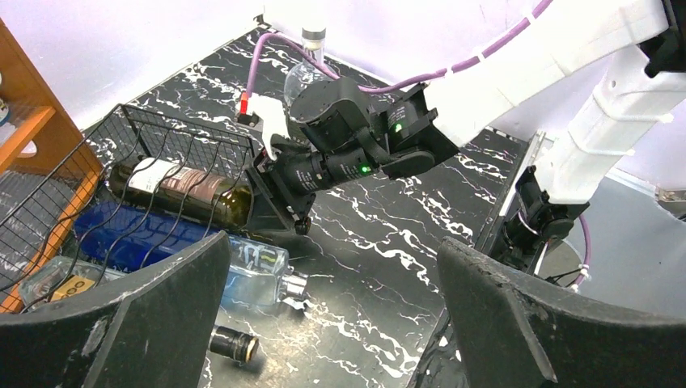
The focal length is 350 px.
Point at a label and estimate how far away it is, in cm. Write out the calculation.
Position in the image: (146, 178)
Endpoints: (134, 171), (215, 190)
Size in pixels = √((215 - 134)² + (190 - 171)²) = 83 px
Actual size ≈ 12.1 cm
Depth = focal length × actual size / size in pixels = 350 × 12.1 / 83 = 51.0 cm
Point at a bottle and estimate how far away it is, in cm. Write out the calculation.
Position in the image: (213, 191)
Endpoints: (174, 212), (186, 167)
Size in pixels = √((186 - 174)² + (212 - 167)²) = 47 px
Actual size ≈ 6.6 cm
Depth = focal length × actual size / size in pixels = 350 × 6.6 / 47 = 49.1 cm
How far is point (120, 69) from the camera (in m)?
0.68
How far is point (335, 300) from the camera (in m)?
0.49
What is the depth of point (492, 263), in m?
0.10
